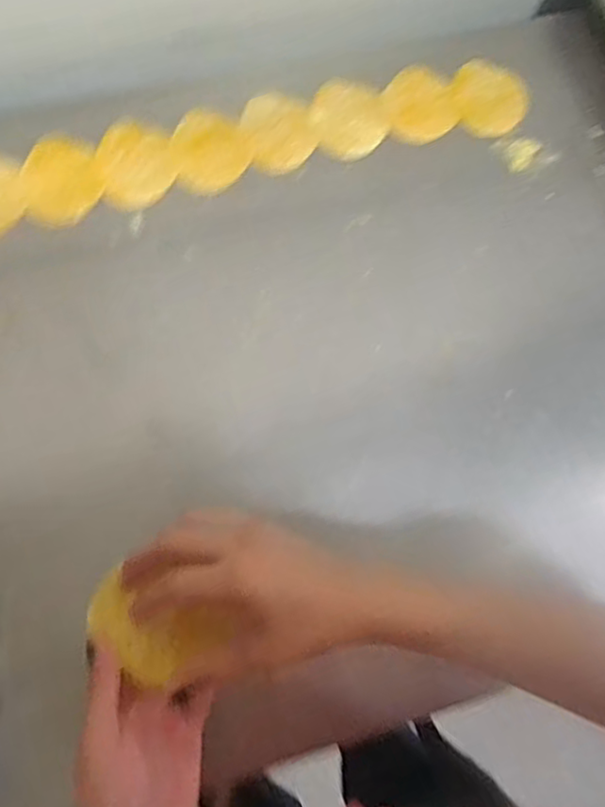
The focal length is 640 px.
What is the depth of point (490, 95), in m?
0.659
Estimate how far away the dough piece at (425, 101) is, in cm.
65.6
